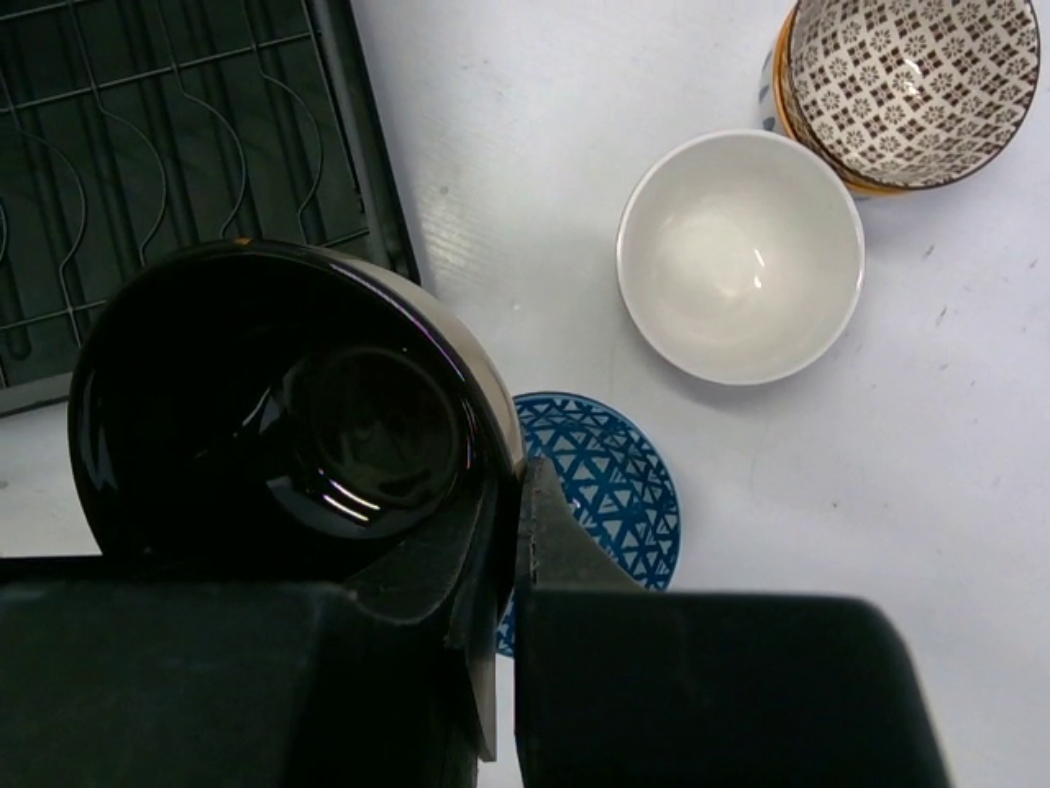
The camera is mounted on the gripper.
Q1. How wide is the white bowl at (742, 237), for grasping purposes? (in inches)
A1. 4.5in

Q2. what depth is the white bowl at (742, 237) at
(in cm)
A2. 33.8cm

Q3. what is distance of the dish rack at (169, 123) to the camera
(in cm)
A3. 30.9cm

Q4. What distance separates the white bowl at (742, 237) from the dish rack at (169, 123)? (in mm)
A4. 291mm

